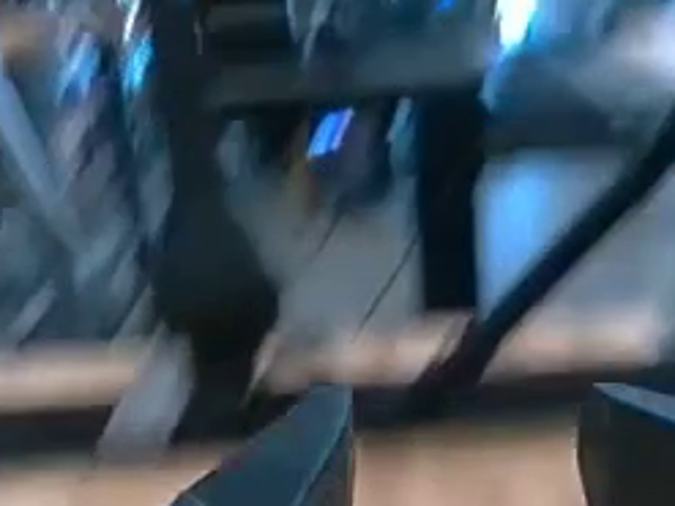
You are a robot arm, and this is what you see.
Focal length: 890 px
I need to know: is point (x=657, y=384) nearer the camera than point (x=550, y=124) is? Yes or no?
yes
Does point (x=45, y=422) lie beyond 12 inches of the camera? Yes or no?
yes
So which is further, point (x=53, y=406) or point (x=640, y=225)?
point (x=53, y=406)
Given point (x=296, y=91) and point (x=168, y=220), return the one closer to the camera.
point (x=168, y=220)
